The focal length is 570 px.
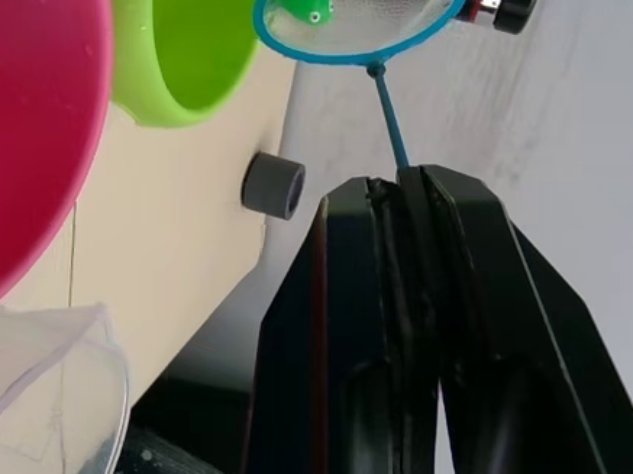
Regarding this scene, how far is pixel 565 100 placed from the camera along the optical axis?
638 millimetres

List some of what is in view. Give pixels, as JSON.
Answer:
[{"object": "clear cup", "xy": [13, 434]}]

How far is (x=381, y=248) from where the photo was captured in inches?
2.76

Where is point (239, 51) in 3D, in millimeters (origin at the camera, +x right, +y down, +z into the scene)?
(-31, -76, 230)

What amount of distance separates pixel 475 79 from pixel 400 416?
0.650 meters

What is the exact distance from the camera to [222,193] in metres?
0.566

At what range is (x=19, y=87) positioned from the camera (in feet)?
0.507

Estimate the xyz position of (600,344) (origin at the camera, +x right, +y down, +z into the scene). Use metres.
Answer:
(0.031, 0.012, 0.062)

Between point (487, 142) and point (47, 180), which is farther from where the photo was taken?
point (487, 142)

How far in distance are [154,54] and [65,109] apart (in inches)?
1.57

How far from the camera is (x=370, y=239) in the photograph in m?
0.070

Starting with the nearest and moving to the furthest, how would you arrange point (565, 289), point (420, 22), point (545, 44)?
point (565, 289), point (420, 22), point (545, 44)

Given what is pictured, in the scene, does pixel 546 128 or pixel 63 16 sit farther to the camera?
pixel 546 128

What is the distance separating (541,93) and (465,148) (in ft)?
0.358

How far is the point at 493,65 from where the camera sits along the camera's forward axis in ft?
2.117

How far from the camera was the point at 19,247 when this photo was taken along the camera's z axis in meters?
0.145

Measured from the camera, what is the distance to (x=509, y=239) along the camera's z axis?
2.66 inches
